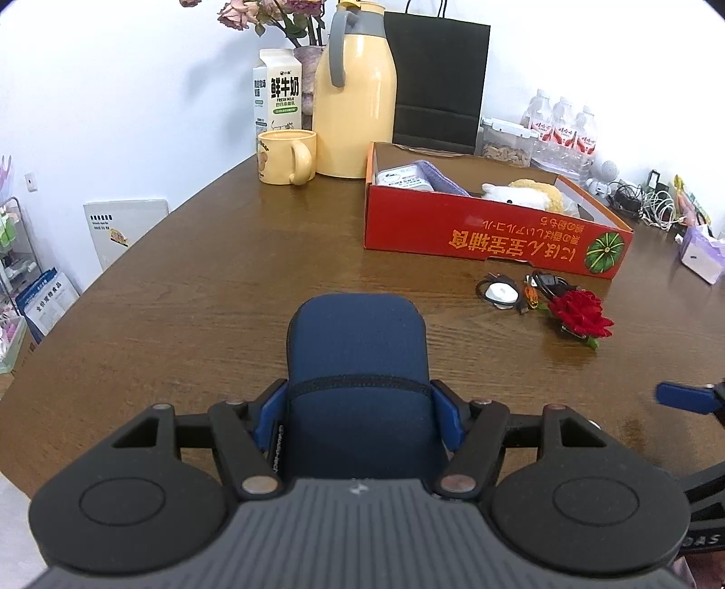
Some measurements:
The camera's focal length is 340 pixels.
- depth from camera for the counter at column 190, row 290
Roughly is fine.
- 28 cm.
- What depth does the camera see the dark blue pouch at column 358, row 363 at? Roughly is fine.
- 14 cm.
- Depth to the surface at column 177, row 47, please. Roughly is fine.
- 60 cm.
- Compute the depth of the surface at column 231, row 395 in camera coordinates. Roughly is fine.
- 20 cm.
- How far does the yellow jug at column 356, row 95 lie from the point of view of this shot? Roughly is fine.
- 46 cm.
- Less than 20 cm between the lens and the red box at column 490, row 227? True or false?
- False.
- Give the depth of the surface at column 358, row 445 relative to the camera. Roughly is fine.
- 12 cm.
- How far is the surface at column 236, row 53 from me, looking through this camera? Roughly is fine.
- 62 cm.
